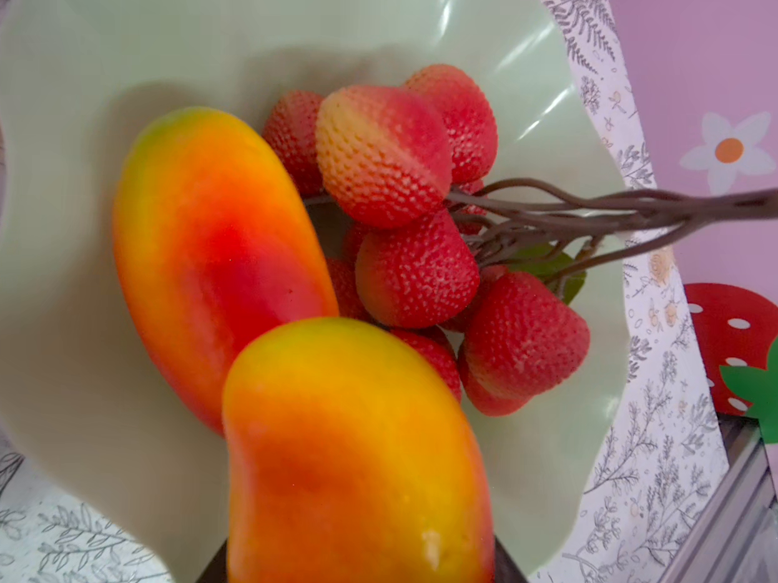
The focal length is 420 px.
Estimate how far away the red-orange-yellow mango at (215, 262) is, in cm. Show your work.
Physical span ~ 4.4 cm
Edge pixels: (128, 306), (307, 217)
Span in pixels = sqrt((307 - 128)**2 + (306 - 217)**2) = 200 px
Distance = focal length * physical span / span in pixels = 420 * 4.4 / 200 = 9.2 cm
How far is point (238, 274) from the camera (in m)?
0.090
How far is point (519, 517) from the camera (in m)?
0.158
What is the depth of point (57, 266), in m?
0.098
